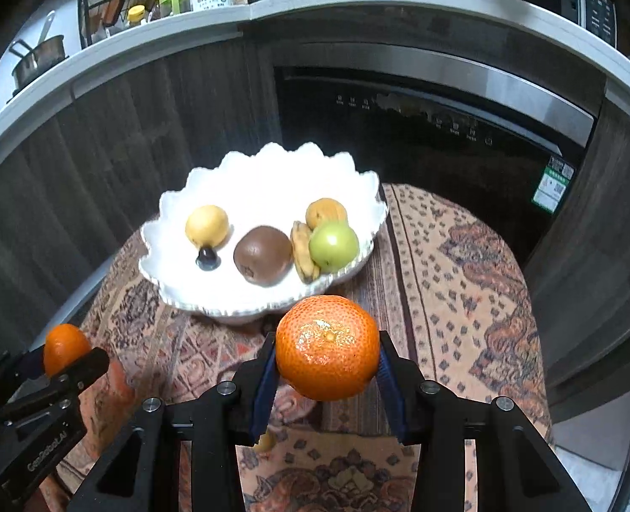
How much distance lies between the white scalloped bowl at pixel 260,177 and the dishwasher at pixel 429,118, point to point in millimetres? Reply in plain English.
It's about 280 mm.

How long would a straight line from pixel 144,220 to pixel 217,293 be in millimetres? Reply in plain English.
Best guess: 327 mm.

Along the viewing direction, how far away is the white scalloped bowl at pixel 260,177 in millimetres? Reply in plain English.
Estimated at 373 mm.

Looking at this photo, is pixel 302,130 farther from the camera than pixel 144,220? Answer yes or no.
yes

